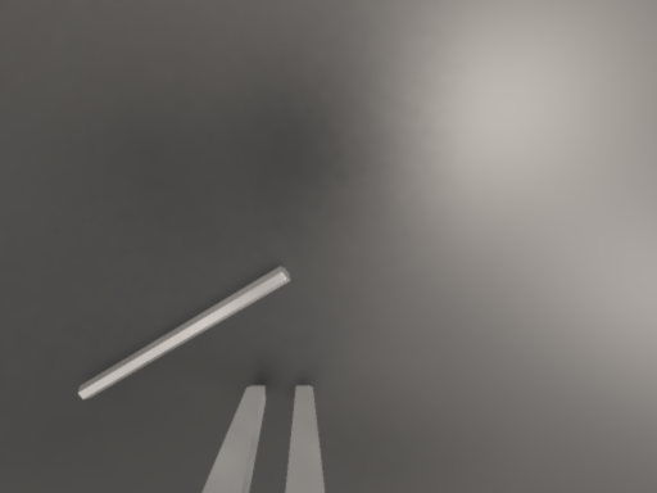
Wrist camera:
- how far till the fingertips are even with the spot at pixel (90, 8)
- 0.011 meters.
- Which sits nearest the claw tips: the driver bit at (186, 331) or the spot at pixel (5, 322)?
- The driver bit at (186, 331).
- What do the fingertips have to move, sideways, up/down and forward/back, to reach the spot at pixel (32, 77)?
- Left: 0.048 meters / up: 0.068 meters / forward: 0.011 meters.
